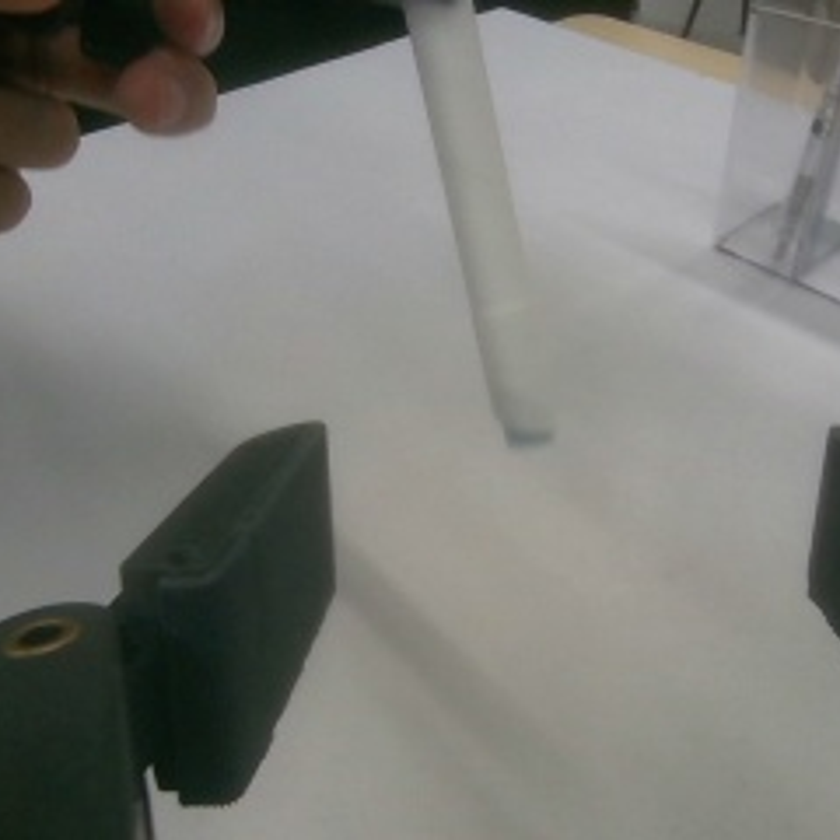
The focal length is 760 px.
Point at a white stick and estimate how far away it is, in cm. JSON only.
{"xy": [474, 222], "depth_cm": 14.7}
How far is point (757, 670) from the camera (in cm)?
19.8
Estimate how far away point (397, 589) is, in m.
0.22
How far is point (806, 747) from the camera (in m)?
0.18
